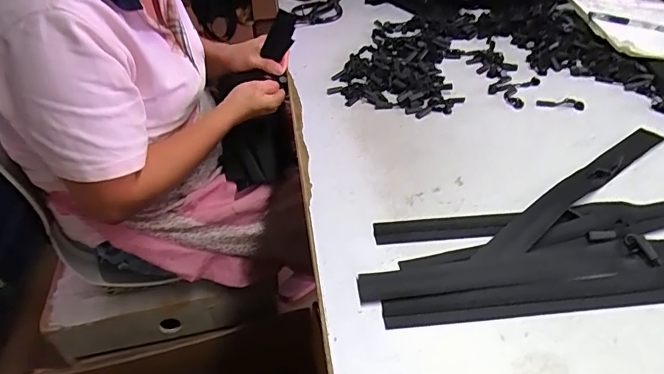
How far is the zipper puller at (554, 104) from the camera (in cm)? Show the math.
Endpoints: (536, 100), (585, 105)
Actual span ≈ 6.6 cm
Span in the image = √((585 − 536)² + (105 − 100)²) = 49 px
Focal length ≈ 470 px
Distance = focal length × actual span / span in the image = 470 × 6.6 / 49 = 63.3 cm
